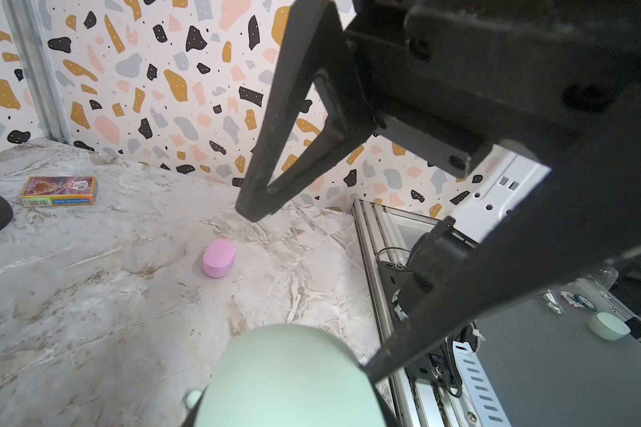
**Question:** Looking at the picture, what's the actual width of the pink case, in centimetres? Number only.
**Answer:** 4.3

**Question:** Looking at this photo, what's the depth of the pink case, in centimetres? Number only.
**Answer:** 38.0

